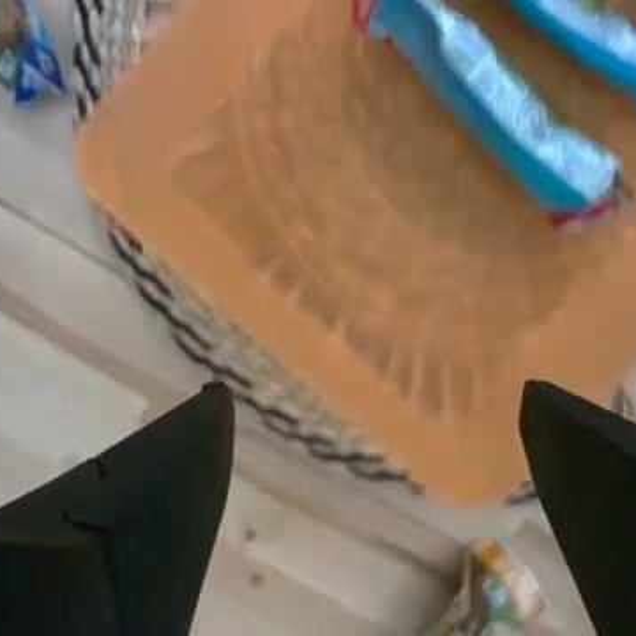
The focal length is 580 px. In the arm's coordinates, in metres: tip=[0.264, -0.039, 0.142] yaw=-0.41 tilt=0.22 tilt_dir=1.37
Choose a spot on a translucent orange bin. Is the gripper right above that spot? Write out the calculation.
Translucent orange bin: pixel (359, 265)
Where the gripper would land: (376, 305)
Gap right in the image ~ -0.008 m
Gap up in the image ~ 0.017 m
Image right, in the arm's axes = (cos(yaw), sin(yaw)) = (cos(-0.41), sin(-0.41)) = (0.917, -0.399)
Image up, in the arm's axes = (-sin(yaw), cos(yaw)) = (0.399, 0.917)
Move = gap right * image right + gap up * image up = -0.008 * (0.917, -0.399) + 0.017 * (0.399, 0.917) = (-0.001, 0.019) m
Goal = tip + move = (0.264, -0.039) + (-0.001, 0.019) = (0.263, -0.020) m
Length of the move = sqrt((-0.001)**2 + 0.019**2) = 0.019 m
Lined up (within 0.02 m)? 0.019 < 0.02, so yes
